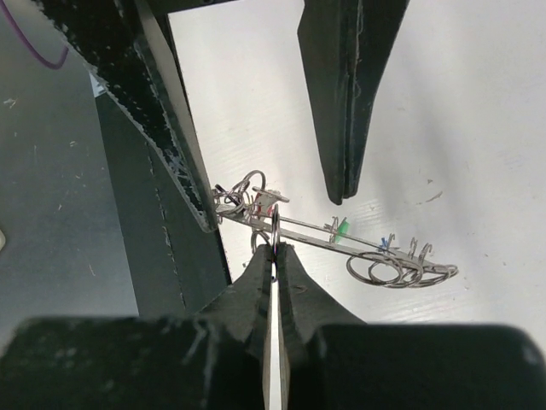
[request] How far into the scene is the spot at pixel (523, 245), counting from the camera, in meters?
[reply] Looks like 0.329 m.
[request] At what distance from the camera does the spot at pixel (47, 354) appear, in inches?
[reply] Close to 1.2 in.
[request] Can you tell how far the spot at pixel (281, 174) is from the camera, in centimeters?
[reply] Around 40.7 cm.
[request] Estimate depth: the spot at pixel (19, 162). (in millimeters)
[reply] Looks like 539 mm.
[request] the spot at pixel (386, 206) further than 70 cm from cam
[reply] No
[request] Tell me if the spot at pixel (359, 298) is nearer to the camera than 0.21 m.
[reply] No
